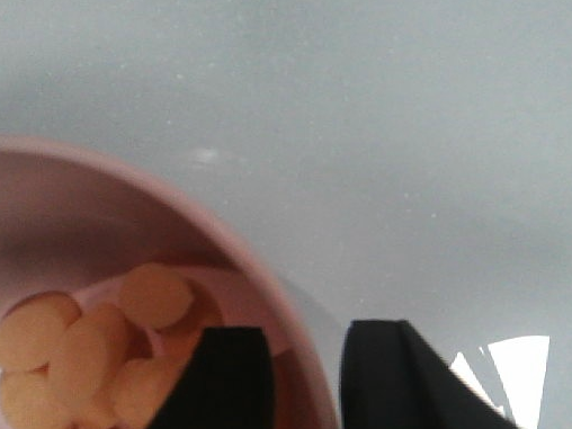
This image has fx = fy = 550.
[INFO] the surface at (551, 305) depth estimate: 15 cm.
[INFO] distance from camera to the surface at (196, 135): 16 cm.
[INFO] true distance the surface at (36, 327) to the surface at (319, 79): 11 cm.
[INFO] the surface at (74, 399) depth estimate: 15 cm.
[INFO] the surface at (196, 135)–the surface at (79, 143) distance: 4 cm.
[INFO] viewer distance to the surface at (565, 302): 15 cm.
